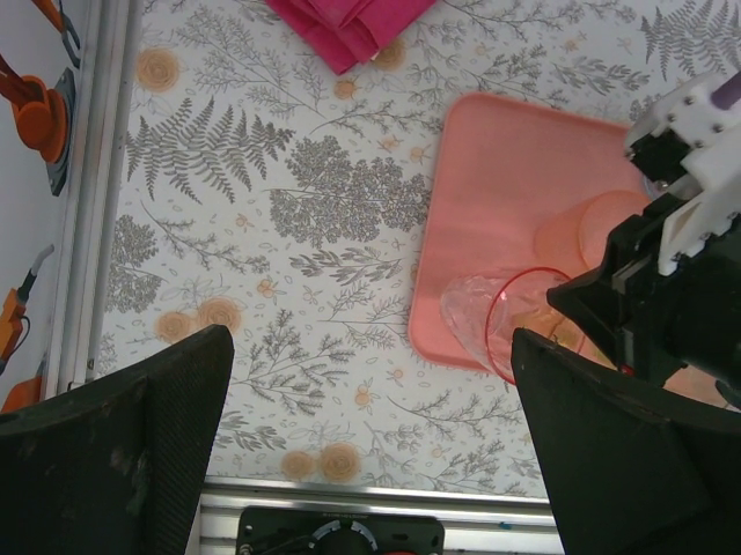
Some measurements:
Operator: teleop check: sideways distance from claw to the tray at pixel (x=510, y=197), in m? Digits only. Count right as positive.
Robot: 0.139
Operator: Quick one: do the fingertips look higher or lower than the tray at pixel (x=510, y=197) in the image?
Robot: Lower
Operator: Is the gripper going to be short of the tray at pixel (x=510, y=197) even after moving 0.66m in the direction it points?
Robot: No
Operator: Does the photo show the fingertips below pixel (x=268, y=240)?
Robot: Yes
